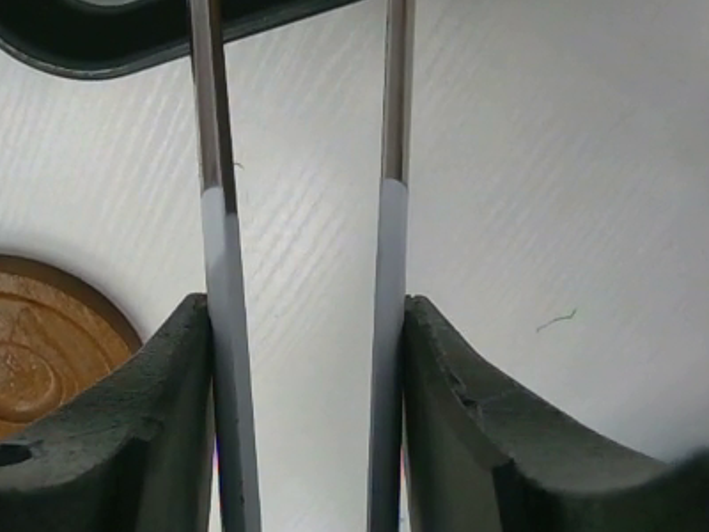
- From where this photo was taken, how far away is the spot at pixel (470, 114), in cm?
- 25.3 centimeters
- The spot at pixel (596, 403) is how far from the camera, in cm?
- 31.7 centimeters
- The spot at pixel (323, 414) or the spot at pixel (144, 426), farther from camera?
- the spot at pixel (323, 414)
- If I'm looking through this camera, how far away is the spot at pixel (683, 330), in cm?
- 30.0 centimeters
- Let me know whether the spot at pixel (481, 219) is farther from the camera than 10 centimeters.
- yes
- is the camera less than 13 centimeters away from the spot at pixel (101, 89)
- no
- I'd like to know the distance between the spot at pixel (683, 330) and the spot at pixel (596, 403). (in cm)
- 4.5 centimeters
